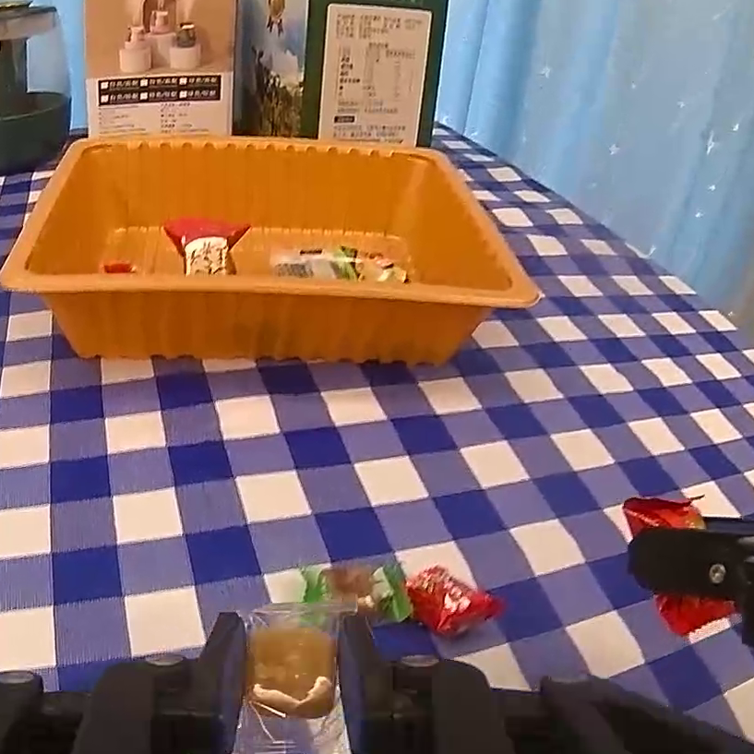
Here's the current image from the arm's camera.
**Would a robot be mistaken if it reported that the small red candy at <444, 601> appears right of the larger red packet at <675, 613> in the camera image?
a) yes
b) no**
a)

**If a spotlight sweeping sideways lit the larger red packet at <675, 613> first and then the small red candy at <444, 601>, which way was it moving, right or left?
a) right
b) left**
b)

